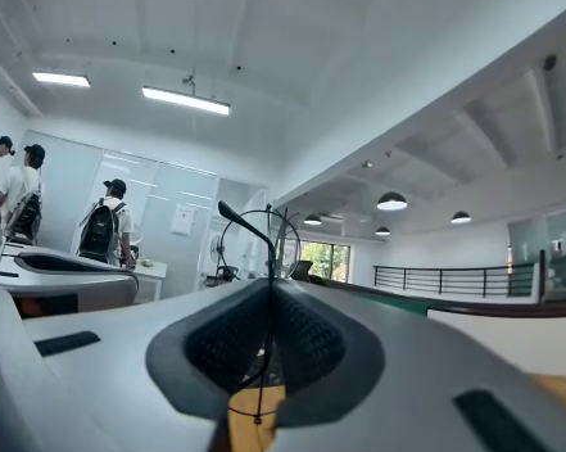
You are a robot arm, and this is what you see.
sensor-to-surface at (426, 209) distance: 5.50 m
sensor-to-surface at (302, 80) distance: 2.38 m
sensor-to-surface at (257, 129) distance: 3.46 m
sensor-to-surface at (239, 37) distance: 1.71 m
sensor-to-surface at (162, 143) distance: 2.78 m
